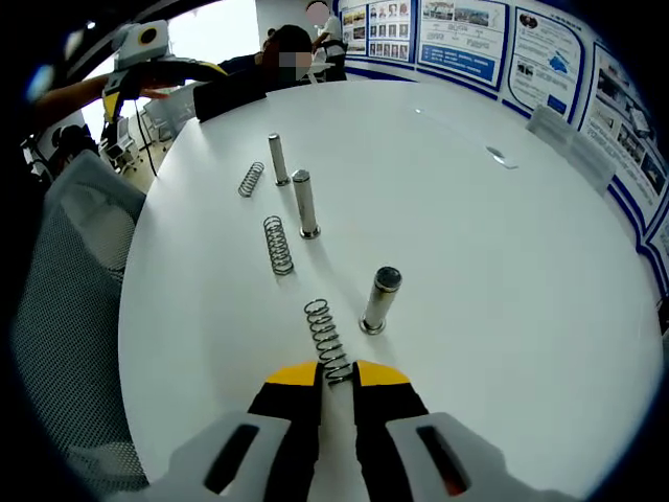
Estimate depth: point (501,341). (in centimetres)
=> ~12.1 centimetres.
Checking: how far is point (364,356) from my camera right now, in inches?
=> ~4.9 inches.
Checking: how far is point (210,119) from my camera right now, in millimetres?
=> ~468 millimetres.
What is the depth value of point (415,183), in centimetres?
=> ~22.4 centimetres.
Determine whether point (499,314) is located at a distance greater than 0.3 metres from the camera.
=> Nope.
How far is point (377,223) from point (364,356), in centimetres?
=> ~11.1 centimetres.
